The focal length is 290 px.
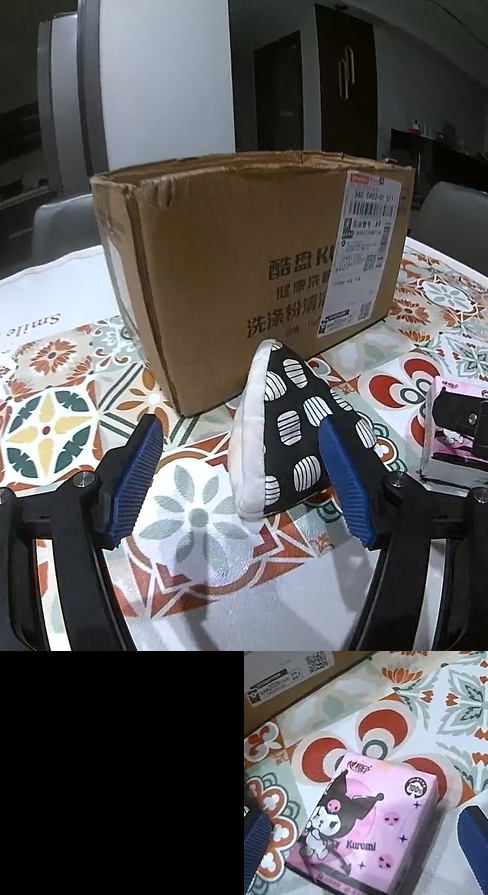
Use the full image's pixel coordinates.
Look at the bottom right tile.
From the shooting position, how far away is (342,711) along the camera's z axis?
0.678ft

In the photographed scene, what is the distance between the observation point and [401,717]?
0.191 m

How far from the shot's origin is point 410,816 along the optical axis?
0.129 meters

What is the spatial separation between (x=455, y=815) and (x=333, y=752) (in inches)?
3.49

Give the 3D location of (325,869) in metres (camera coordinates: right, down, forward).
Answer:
(-0.018, 0.044, 0.124)

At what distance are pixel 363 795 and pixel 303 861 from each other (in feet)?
0.139

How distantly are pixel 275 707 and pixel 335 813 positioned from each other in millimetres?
117

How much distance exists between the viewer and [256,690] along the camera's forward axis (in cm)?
19.1

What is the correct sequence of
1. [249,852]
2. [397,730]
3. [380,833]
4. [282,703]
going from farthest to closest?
1. [282,703]
2. [397,730]
3. [380,833]
4. [249,852]

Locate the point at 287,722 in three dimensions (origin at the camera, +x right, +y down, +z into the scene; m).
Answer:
(-0.061, -0.038, 0.215)

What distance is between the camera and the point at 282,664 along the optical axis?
188 mm

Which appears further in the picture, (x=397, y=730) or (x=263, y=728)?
(x=263, y=728)

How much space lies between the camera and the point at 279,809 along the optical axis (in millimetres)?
179

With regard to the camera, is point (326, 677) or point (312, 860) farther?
point (326, 677)

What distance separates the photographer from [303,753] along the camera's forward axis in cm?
19.6

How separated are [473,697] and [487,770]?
5.7 cm

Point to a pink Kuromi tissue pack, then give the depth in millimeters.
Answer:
[368,830], 129 millimeters

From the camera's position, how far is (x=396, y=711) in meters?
0.194
